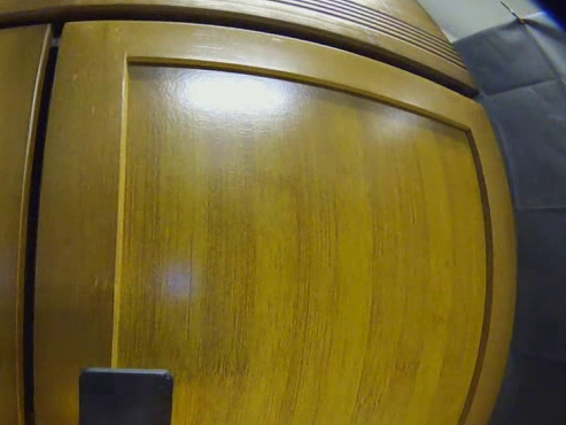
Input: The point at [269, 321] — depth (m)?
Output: 0.143m
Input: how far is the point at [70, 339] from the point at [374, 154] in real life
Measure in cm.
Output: 16.7cm
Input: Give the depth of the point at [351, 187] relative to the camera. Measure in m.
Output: 0.171m
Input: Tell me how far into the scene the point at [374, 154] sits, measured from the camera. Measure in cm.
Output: 18.2cm
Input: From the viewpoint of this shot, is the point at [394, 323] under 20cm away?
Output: yes
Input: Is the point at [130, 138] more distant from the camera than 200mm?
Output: no
